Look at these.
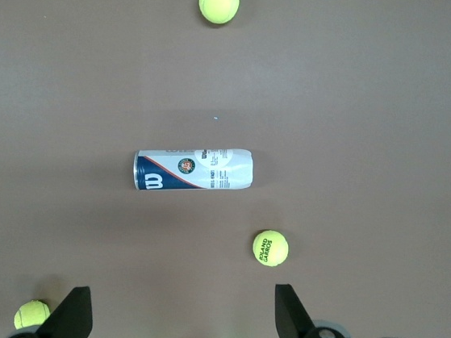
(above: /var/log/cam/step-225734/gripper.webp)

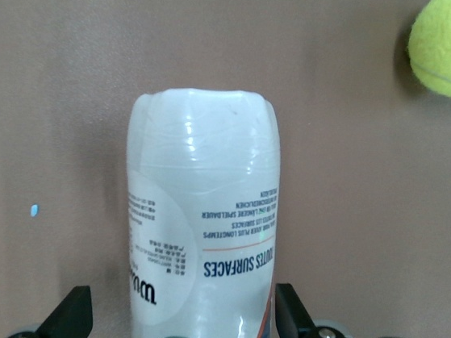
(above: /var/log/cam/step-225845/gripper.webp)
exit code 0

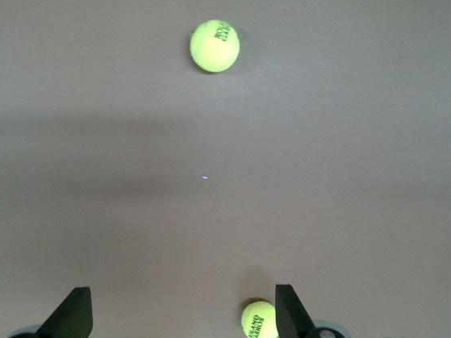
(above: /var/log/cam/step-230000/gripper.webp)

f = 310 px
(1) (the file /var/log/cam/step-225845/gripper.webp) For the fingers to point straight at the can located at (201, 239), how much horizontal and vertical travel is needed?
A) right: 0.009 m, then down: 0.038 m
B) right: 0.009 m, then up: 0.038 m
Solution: B
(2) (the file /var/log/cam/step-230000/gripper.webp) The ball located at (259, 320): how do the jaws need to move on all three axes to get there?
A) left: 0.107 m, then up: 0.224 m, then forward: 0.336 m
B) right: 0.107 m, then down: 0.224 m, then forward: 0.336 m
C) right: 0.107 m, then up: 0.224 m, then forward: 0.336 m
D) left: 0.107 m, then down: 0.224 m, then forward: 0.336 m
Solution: B
